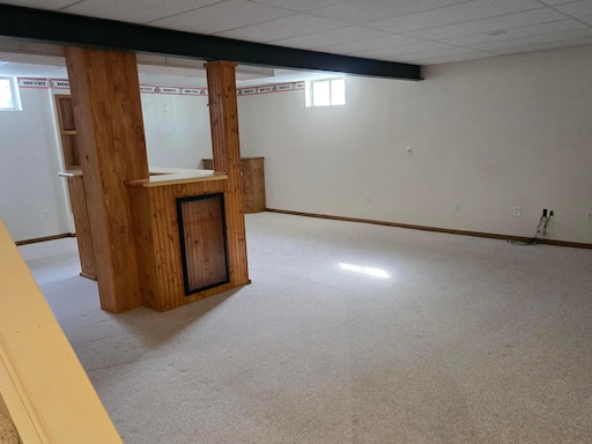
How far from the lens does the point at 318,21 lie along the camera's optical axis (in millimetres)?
3476

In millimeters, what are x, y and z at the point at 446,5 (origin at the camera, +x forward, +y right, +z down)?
(3128, 974, -1393)

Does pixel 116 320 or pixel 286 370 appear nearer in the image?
pixel 286 370

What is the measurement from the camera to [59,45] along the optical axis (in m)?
3.45

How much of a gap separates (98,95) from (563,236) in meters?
5.07

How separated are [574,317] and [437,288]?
1.12 metres

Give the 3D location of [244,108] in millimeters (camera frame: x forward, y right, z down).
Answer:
(8861, -927, -2058)

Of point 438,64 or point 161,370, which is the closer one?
point 161,370

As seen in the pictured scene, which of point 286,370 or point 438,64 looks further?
point 438,64

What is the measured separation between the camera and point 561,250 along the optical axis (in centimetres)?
531

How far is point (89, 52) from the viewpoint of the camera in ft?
11.9

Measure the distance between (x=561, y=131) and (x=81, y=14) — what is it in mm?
4859

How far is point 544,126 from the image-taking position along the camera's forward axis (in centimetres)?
546

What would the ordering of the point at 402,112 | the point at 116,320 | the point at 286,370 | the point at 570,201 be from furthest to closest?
1. the point at 402,112
2. the point at 570,201
3. the point at 116,320
4. the point at 286,370

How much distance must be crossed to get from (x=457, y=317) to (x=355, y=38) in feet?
8.13

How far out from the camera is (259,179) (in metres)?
8.71

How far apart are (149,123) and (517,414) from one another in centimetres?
735

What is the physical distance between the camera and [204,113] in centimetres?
892

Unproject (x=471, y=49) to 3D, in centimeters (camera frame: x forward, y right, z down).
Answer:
(504, 183, -180)

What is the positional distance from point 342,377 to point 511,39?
3.63 meters

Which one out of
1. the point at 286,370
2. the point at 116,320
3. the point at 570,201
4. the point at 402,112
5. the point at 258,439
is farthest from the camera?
the point at 402,112

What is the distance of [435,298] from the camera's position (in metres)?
4.00

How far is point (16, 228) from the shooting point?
6648mm
